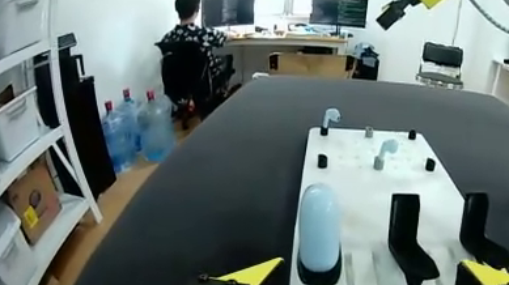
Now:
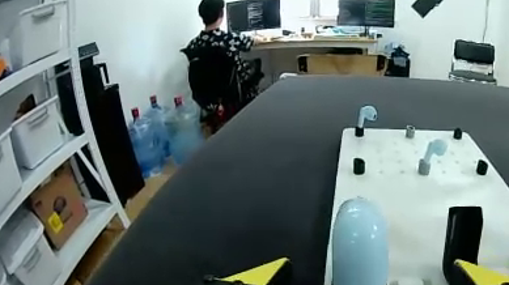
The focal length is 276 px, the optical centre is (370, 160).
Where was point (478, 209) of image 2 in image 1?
[416, 196]
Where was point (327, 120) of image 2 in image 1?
[296, 121]
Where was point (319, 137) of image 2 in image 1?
[288, 136]
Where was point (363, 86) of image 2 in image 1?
[329, 89]
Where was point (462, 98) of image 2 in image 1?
[420, 103]
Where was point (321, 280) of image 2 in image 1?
[289, 254]
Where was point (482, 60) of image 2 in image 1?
[450, 63]
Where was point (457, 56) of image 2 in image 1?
[425, 59]
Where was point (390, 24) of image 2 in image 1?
[361, 24]
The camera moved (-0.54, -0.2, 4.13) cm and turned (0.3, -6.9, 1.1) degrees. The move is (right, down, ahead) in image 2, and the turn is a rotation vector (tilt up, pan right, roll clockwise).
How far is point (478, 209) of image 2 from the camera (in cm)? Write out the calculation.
Same point in image 1: (416, 196)
Lens distortion: too large to triangulate
Depth by eye ≈ 14.6 cm
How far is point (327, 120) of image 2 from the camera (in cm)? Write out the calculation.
Same point in image 1: (296, 121)
Lens distortion: small
Corrected for the turn = (296, 121) rotated by (-0.3, 6.9, -1.1) degrees = (330, 124)
Disparity in y = 124 - 120 = 4 px, too small to triangulate
Depth by eye ≈ 38.2 cm
